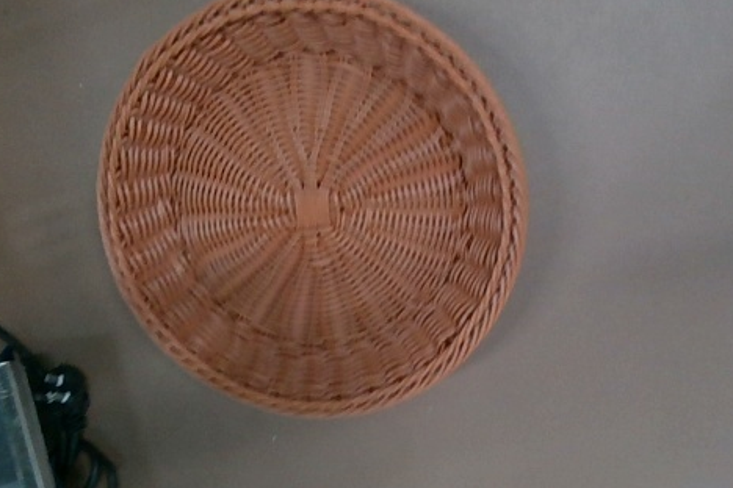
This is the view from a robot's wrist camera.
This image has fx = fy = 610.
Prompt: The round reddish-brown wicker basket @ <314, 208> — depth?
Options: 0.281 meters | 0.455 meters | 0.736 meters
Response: 0.455 meters

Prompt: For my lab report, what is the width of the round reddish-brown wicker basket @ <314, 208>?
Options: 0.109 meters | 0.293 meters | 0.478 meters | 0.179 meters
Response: 0.293 meters

